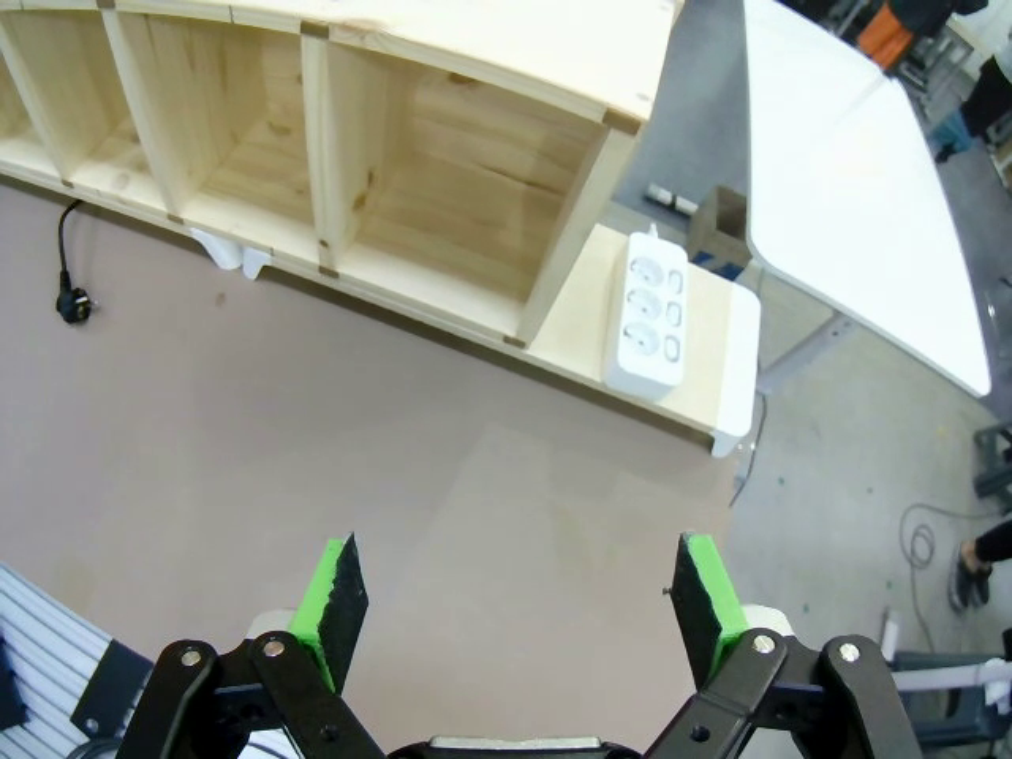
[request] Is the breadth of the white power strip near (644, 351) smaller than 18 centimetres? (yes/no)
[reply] Yes.
